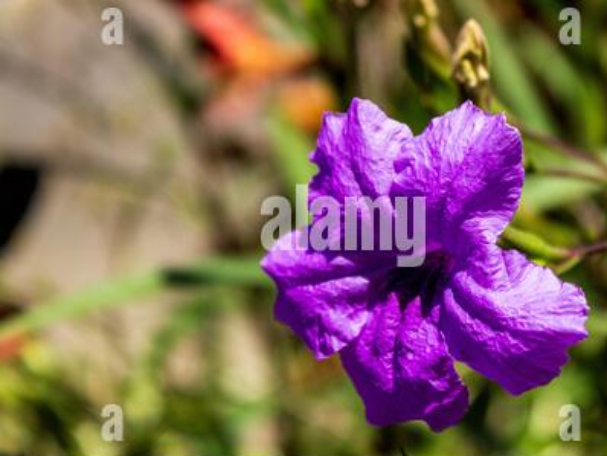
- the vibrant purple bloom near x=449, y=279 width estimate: 50 mm
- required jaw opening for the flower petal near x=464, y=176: 19 mm
